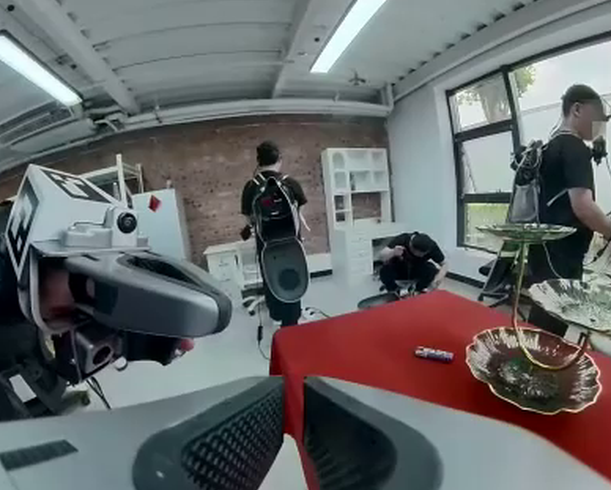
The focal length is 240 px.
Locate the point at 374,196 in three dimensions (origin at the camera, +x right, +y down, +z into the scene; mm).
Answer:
(1148, -822, 3923)

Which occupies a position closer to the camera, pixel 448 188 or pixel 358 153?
pixel 448 188

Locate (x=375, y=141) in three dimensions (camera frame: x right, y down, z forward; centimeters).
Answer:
(120.1, -177.6, 387.0)

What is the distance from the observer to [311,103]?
3.061 meters

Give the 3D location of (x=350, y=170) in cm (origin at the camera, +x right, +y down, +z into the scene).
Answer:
(67.5, -111.1, 350.1)

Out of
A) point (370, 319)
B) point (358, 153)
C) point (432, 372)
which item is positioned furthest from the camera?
point (358, 153)

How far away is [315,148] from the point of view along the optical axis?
358.4 centimetres

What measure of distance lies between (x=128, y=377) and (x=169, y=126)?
3157 mm

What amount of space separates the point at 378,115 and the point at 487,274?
9.744ft

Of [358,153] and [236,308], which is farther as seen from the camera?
[358,153]

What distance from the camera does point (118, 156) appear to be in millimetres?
2214

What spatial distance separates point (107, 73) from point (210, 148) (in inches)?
64.10

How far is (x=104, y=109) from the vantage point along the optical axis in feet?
7.210

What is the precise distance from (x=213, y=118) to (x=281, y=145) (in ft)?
3.479

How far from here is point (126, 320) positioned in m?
0.106

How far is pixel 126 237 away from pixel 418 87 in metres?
4.075

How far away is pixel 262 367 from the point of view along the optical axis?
1.667 m

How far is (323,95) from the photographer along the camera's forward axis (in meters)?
3.538

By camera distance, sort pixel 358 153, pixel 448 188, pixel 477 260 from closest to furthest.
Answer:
pixel 477 260 → pixel 448 188 → pixel 358 153

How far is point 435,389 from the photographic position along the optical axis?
356mm

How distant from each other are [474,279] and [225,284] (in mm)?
3109

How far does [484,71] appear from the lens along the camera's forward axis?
220.8 cm

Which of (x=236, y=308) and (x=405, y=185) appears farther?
(x=405, y=185)
